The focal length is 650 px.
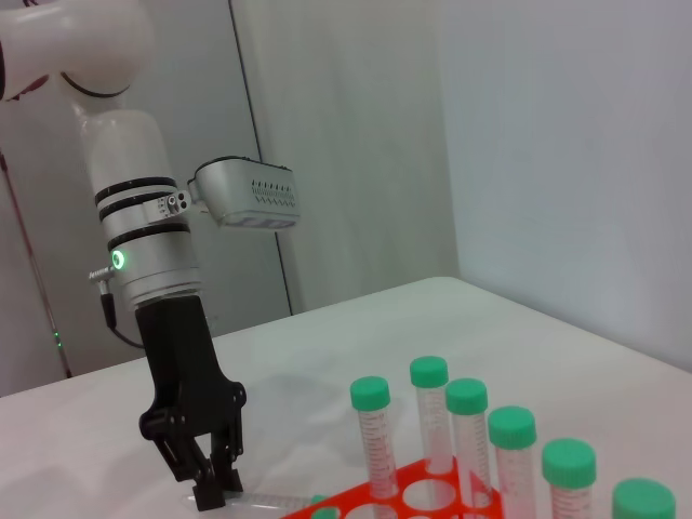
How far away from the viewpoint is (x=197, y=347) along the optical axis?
445mm

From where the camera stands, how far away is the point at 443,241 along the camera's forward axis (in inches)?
42.65

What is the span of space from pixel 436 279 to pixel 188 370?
1.762ft

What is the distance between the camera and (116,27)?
41.8 centimetres

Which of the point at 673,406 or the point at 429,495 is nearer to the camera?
the point at 429,495

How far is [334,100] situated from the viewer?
4.227 feet

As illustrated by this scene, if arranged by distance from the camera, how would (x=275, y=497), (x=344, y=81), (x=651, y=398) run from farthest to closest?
(x=344, y=81) > (x=651, y=398) > (x=275, y=497)

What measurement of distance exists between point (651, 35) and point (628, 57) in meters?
0.029

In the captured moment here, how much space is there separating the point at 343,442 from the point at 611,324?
302 mm

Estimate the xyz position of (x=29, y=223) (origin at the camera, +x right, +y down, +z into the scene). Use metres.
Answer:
(-0.810, -0.096, 1.655)

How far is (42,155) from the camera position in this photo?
161.7 centimetres

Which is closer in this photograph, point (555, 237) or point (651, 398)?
point (651, 398)

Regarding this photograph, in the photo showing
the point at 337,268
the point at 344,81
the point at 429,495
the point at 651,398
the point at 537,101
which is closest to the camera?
the point at 429,495

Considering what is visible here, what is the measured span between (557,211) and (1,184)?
1458 millimetres

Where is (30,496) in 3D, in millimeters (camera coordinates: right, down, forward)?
(-257, 187, 525)

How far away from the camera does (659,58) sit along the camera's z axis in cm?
53.0

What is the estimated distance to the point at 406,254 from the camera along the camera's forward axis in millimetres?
1201

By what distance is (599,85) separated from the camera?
1.947ft

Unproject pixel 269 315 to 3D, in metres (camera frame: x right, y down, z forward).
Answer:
(-0.233, 0.149, 1.818)

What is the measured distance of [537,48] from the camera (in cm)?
65.2

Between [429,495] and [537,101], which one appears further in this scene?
[537,101]

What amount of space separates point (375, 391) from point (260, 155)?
1.428 m

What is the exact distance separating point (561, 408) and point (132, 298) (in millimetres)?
356
